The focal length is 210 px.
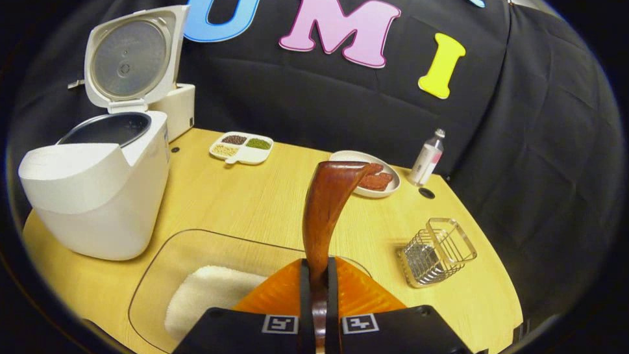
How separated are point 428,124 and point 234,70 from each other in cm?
75.9

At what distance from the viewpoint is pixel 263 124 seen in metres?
0.692

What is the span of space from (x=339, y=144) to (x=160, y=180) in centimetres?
61.6

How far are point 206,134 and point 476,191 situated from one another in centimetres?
114.0

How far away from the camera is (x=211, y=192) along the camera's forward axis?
0.372 m

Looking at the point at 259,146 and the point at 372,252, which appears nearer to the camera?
the point at 372,252

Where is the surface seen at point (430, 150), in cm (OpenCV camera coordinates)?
(32.4, -8.1, 50.7)

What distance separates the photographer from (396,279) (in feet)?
0.898

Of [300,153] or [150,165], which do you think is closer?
[150,165]

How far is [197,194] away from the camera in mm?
356

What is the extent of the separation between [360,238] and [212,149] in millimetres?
430

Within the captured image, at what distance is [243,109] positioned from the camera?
65.3 cm

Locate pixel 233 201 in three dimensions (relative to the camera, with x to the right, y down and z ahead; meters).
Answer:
(-0.153, 0.053, 0.368)

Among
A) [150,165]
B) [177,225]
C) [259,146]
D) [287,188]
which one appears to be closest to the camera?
[150,165]

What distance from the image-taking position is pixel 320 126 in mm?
710

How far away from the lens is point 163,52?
0.733ft

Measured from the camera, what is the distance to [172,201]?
1.043 feet

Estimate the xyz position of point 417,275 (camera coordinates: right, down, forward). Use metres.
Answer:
(0.158, 0.177, 0.259)

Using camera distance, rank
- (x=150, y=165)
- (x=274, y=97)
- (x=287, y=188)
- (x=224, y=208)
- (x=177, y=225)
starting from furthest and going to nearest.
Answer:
(x=274, y=97)
(x=287, y=188)
(x=224, y=208)
(x=177, y=225)
(x=150, y=165)

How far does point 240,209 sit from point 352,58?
0.599m

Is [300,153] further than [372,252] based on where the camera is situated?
Yes

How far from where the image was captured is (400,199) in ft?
1.584

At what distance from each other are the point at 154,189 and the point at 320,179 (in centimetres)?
28.6
